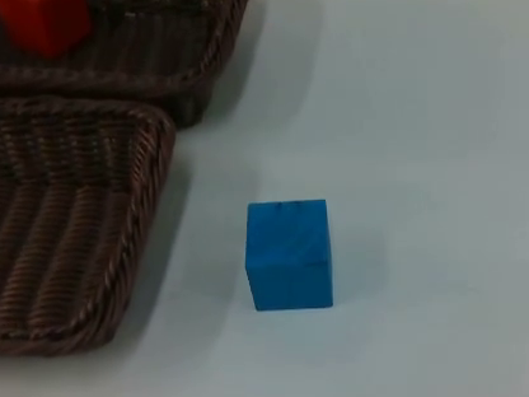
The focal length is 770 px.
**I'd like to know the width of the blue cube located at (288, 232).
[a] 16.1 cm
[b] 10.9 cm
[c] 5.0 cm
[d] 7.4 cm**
c

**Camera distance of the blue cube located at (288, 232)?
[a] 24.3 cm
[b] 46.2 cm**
b

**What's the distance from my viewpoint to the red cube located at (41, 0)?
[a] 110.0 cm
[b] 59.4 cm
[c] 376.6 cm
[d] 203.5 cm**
b

